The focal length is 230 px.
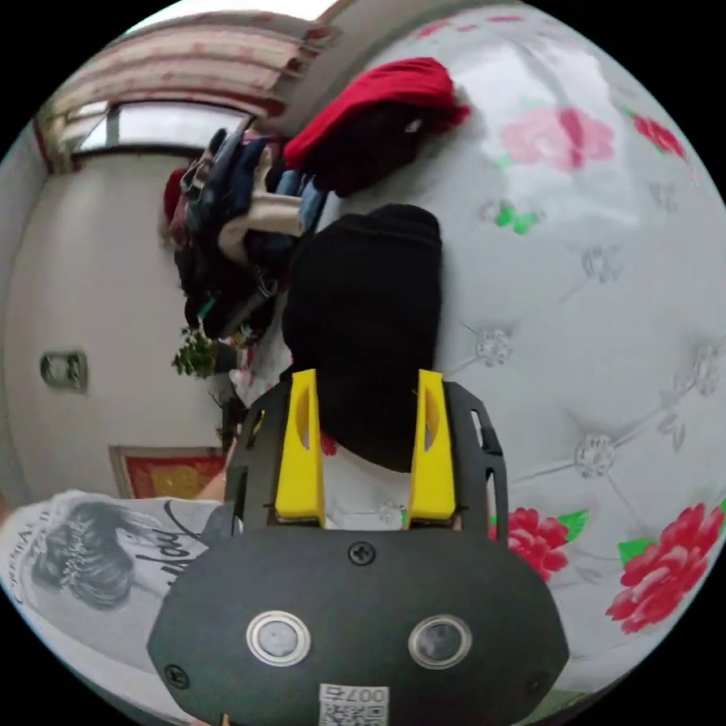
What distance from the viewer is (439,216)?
10.40 inches

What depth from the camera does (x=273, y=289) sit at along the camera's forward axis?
0.833 metres

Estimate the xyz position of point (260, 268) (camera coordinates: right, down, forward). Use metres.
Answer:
(-0.384, -0.359, 0.772)

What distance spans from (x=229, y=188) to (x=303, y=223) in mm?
228

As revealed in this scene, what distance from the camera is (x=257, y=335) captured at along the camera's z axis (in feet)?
3.224

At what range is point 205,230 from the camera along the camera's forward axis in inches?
20.21

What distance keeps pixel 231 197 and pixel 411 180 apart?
0.456m

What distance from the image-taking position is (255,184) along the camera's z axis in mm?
470

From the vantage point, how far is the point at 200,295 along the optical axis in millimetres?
701

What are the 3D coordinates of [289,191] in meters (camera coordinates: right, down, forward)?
(-0.202, -0.489, 0.526)

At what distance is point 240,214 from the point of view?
1.598 ft

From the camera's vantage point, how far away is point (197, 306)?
2.464 feet

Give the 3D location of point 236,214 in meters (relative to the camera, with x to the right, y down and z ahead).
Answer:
(-0.331, -0.403, 0.482)

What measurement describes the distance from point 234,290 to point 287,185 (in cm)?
43.4

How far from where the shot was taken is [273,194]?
486mm
